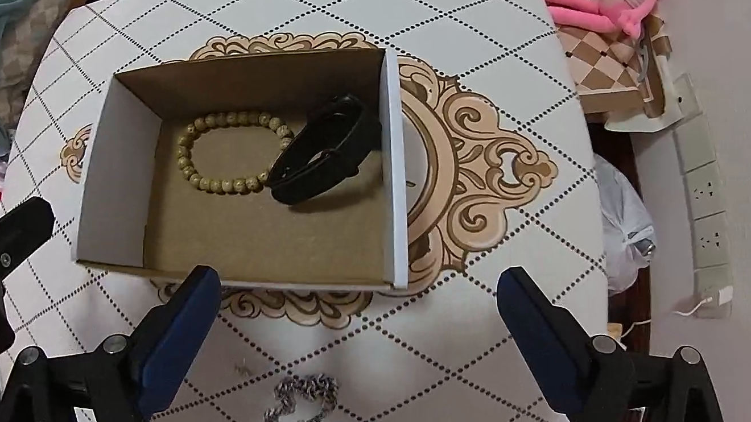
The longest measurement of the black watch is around seventy-four millimetres.
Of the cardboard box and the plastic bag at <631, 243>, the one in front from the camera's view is the cardboard box.
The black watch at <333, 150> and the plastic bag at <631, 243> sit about five hundred seventy millimetres from each other.
